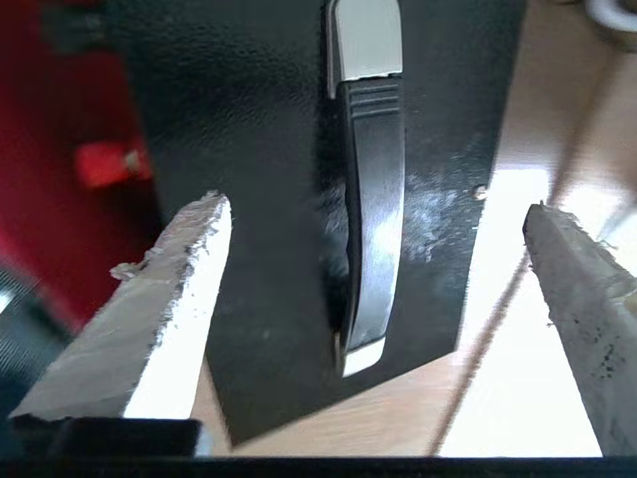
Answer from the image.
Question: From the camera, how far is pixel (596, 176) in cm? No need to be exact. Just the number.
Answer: 51

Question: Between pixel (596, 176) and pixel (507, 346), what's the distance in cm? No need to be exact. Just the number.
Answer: 29

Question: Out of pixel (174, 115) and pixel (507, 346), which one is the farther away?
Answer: pixel (507, 346)

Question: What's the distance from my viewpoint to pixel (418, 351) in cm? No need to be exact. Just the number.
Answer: 28

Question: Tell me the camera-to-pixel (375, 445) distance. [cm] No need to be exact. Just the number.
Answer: 64

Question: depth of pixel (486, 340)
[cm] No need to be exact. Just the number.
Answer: 62

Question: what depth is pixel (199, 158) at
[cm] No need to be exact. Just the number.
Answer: 17

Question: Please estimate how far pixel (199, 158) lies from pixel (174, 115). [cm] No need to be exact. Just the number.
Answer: 2

